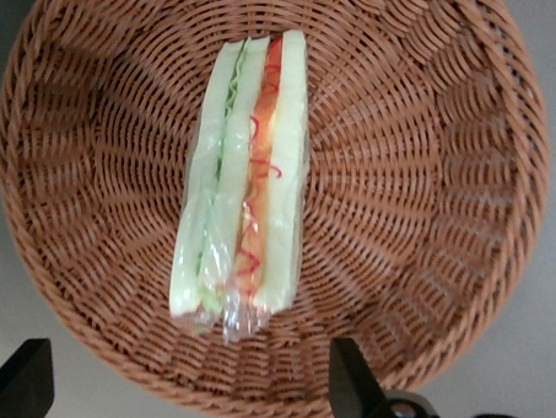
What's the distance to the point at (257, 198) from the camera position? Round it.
20cm

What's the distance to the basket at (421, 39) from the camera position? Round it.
25cm

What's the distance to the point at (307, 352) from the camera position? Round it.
30cm

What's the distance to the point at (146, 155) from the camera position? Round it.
29cm

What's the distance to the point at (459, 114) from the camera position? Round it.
26cm

